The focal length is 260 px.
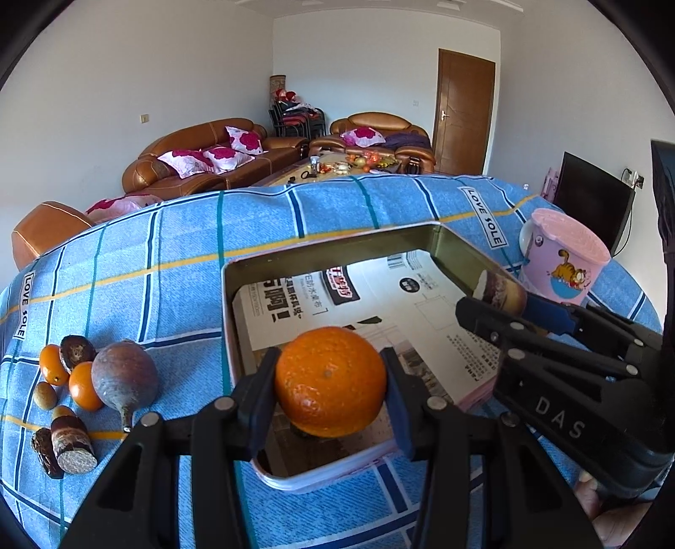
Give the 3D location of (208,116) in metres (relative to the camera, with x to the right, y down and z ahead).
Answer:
(-1.437, -2.033, 2.302)

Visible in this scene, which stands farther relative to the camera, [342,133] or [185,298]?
[342,133]

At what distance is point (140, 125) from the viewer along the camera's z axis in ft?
5.064

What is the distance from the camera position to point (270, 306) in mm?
196

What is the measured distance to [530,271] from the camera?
0.207 m

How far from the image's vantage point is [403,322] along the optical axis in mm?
191

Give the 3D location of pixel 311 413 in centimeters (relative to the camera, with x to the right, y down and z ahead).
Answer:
(-0.6, 4.4, 8.4)

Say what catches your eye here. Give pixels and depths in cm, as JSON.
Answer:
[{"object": "blue checked cloth", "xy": [168, 270], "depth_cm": 20.9}, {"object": "metal tray", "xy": [452, 247], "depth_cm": 22.0}, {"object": "dusky purple-brown round fruit", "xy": [124, 378], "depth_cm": 10.9}]

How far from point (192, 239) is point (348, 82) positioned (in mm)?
4148

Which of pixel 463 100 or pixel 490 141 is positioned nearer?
pixel 463 100

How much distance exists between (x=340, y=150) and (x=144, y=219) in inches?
119.06

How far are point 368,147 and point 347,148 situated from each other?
25.6cm

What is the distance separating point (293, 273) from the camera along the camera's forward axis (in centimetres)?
20.7

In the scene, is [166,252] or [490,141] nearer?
[166,252]

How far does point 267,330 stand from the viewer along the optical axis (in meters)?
0.183

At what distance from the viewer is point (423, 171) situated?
2660 millimetres

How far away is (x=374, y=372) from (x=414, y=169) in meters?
3.100

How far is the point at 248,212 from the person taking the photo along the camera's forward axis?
23.7 centimetres
